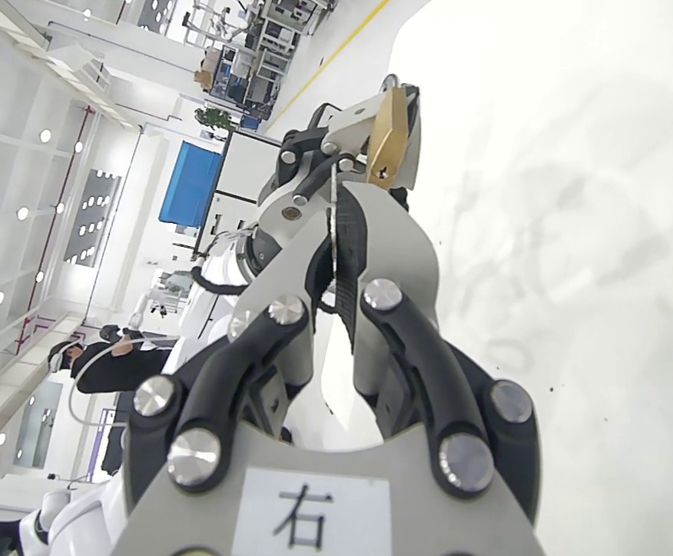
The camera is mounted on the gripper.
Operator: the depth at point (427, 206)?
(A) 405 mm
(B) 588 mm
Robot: A
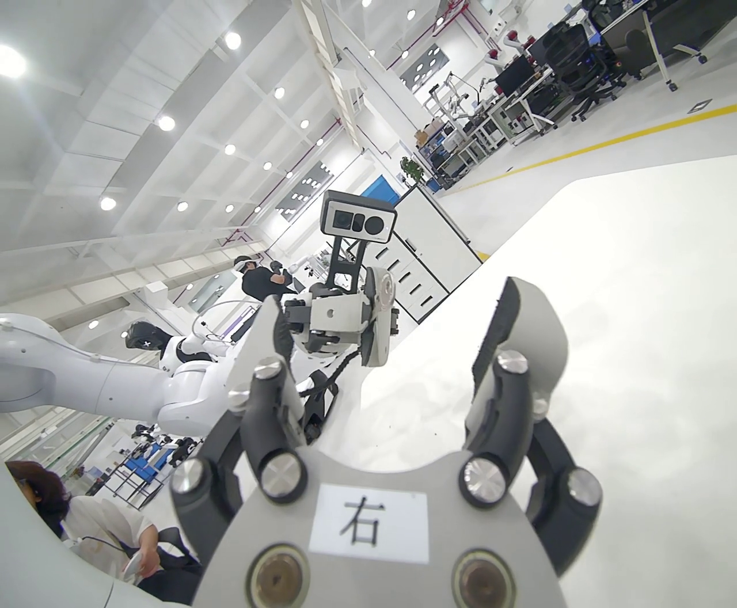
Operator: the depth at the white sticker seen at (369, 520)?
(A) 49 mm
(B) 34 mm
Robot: A
